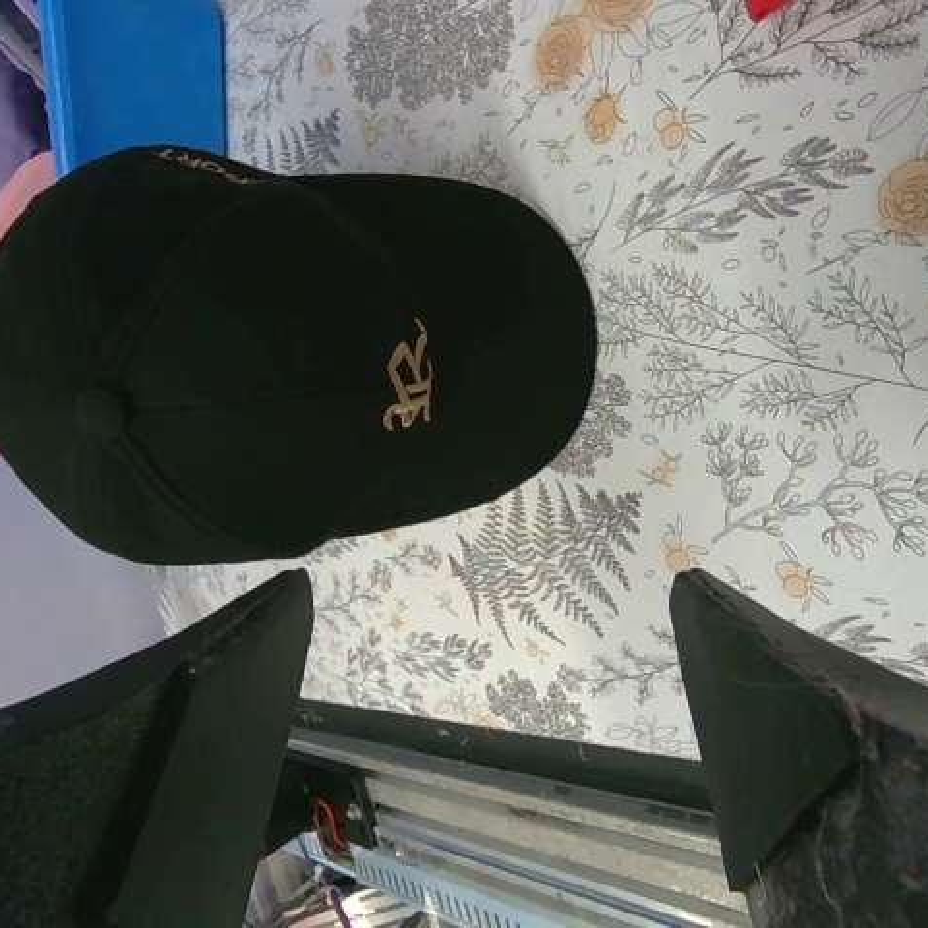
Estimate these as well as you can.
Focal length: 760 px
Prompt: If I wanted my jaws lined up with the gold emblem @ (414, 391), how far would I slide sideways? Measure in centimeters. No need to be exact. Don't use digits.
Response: Left three centimetres.

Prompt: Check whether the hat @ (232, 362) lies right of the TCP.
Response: No.

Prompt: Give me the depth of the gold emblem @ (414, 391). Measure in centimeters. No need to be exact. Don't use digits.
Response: Thirty-one centimetres.

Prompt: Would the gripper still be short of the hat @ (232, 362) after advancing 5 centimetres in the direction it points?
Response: Yes.

